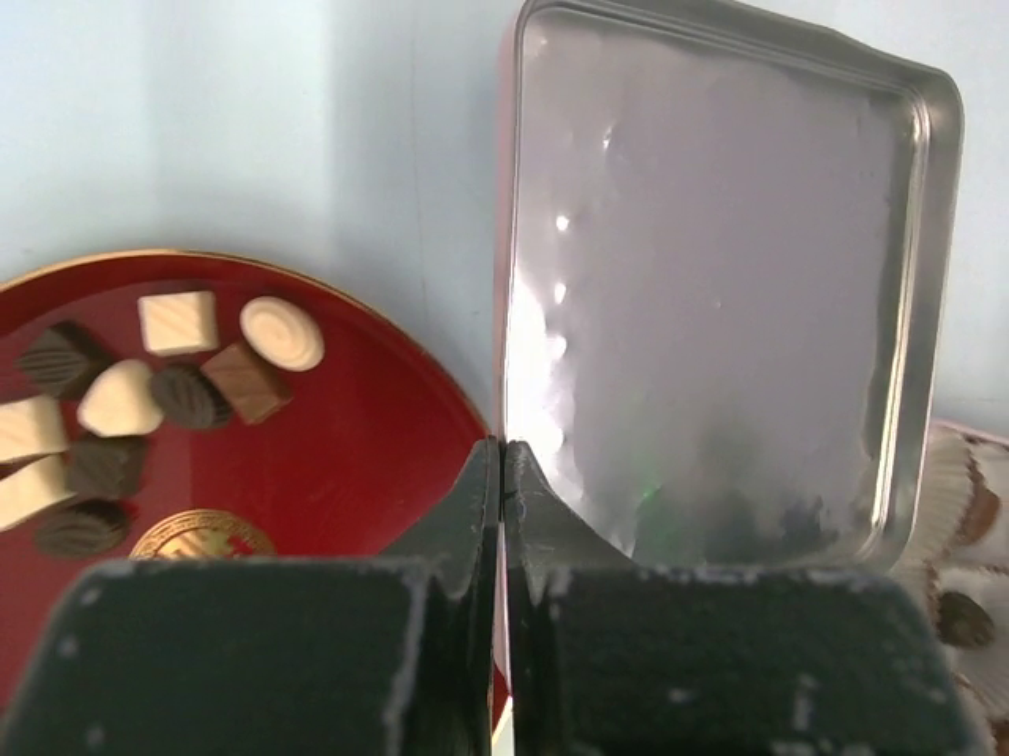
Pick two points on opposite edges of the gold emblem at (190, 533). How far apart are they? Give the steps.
Actual size ≈ 5.3 cm
Endpoints: (145, 533), (264, 533)
Apparent size = 264 − 145 = 119 px
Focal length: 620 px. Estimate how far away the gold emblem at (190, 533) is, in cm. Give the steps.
Depth = focal length × actual size ÷ apparent size = 620 × 5.3 ÷ 119 = 27.6 cm
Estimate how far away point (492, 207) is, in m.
0.292
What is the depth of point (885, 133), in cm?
23.8
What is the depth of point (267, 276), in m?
0.260
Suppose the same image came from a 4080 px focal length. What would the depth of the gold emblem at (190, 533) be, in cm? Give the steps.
Depth = focal length × actual size ÷ apparent size = 4080 × 5.3 ÷ 119 = 181.7 cm
